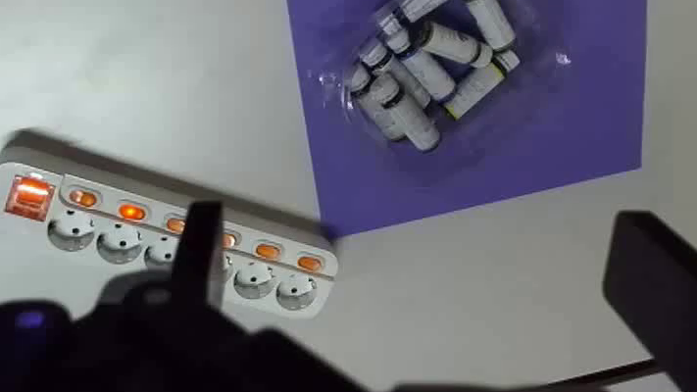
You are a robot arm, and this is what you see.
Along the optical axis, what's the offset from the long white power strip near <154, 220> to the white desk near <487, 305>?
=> 7.0 inches
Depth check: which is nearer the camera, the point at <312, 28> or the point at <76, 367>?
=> The point at <76, 367>
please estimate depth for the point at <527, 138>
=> 27.5 inches
